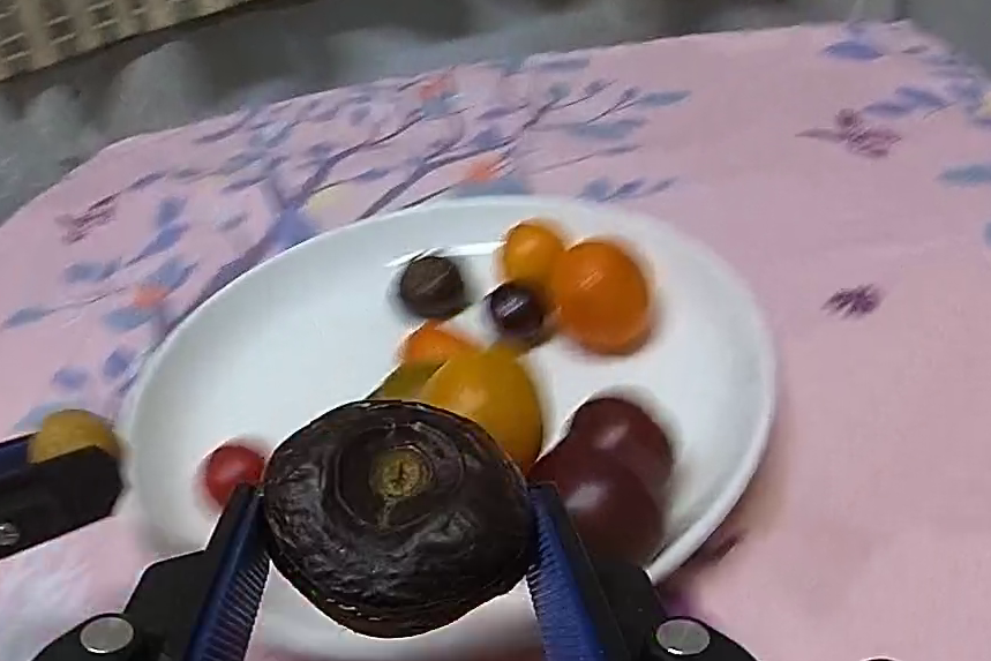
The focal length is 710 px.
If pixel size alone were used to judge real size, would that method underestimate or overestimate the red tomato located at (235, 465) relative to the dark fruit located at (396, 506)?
underestimate
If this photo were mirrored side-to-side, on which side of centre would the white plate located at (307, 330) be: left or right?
right
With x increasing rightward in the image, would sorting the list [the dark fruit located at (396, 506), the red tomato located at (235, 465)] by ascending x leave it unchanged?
no
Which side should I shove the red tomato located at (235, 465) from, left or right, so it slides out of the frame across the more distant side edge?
left
